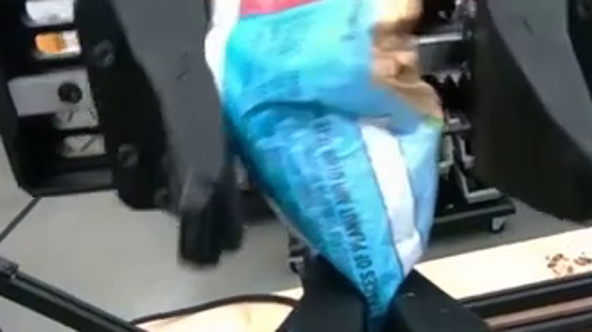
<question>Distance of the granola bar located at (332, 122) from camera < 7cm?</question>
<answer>no</answer>
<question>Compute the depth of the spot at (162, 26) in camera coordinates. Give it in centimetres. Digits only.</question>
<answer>12.7</answer>
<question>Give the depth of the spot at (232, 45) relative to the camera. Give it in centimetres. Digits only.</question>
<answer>10.6</answer>
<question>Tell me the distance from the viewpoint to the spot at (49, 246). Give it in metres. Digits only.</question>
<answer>3.160</answer>
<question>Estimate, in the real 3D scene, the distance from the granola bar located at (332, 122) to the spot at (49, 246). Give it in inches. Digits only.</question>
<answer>132.9</answer>
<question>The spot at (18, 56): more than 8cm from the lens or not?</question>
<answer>yes</answer>
